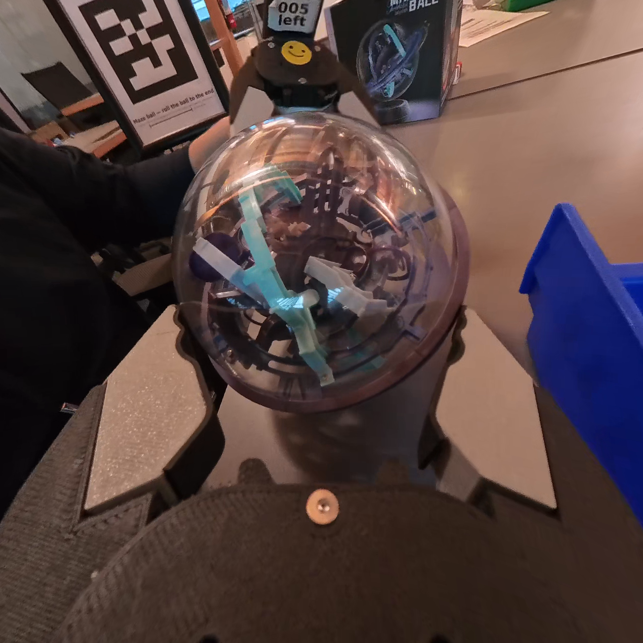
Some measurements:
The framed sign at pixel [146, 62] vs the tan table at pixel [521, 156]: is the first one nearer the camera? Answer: No.
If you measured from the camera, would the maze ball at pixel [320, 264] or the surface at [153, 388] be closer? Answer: The surface at [153, 388], by the look of it.
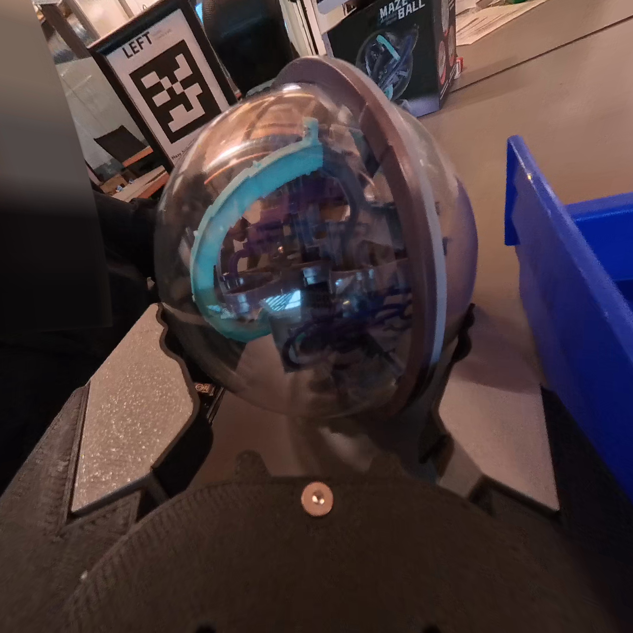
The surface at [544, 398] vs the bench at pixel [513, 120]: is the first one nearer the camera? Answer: Yes.
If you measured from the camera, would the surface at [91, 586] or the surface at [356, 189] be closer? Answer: The surface at [91, 586], by the look of it.
